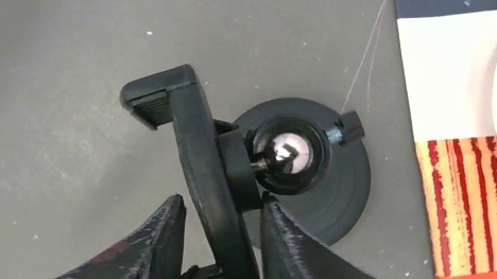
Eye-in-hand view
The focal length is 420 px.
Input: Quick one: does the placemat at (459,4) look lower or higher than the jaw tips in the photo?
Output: higher
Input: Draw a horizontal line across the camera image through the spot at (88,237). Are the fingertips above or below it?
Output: above
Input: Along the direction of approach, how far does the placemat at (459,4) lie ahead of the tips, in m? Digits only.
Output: 0.195
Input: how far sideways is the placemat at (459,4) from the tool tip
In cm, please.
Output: right 17.0
